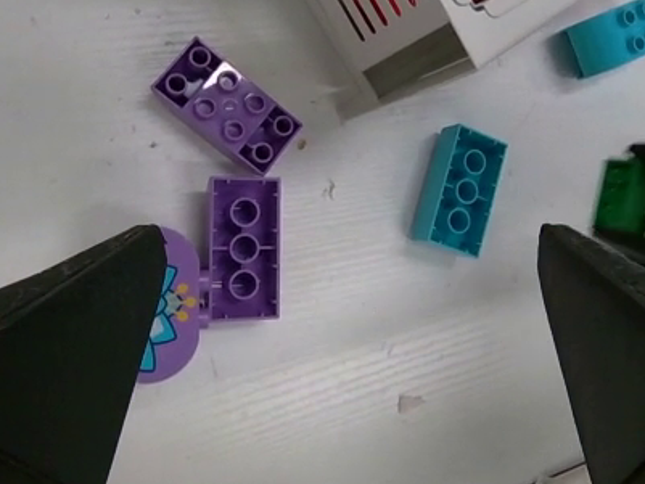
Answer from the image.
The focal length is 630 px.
the purple studded oblong brick near (x=222, y=105) ahead of fingertips along the approach axis (cm):
11.9
TCP approach distance the small teal brick near (x=454, y=208) (cm):
10.7
left or right from the jaws to the small teal brick near (x=454, y=208):
right
the purple studded oblong brick near (x=222, y=105) L-R distance from jaws (cm; use signs: + is right):
-6.0
